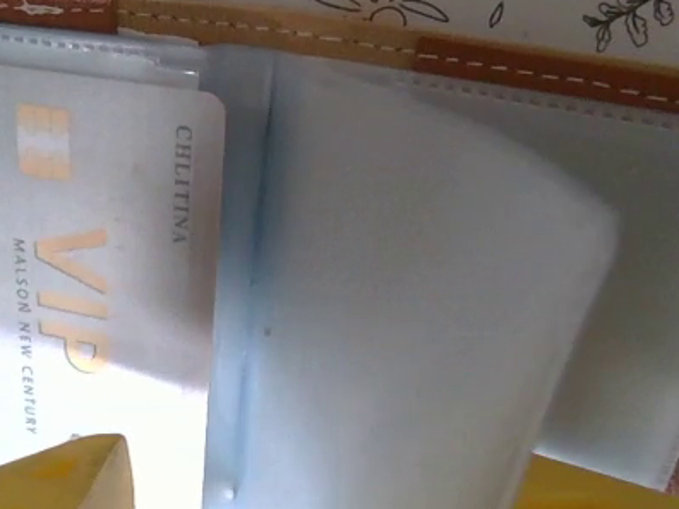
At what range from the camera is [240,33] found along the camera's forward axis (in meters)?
0.090

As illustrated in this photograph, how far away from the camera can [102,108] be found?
90 mm

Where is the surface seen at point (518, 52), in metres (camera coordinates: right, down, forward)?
(0.022, -0.025, 0.085)

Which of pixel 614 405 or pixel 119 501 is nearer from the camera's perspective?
pixel 119 501

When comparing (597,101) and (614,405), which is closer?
(597,101)

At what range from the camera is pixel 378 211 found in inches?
3.17

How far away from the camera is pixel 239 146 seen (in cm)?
9.3

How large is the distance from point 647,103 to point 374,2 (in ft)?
0.125

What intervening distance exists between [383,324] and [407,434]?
0.012m

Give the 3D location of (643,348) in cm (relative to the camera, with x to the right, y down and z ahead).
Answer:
(4.4, 1.4, 10.5)

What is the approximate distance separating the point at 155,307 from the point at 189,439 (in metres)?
0.026

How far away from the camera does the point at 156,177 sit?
94 mm

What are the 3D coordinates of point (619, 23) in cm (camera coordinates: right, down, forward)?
(3.8, -3.2, 9.4)

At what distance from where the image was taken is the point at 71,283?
10.3 cm

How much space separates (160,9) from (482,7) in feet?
0.149

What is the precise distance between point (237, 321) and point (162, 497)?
0.040 meters

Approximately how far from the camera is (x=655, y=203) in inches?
3.68

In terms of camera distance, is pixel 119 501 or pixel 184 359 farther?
pixel 184 359

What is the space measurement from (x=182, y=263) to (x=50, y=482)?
37 millimetres

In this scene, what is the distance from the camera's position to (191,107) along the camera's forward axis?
0.294 ft

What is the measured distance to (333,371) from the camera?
3.49 inches
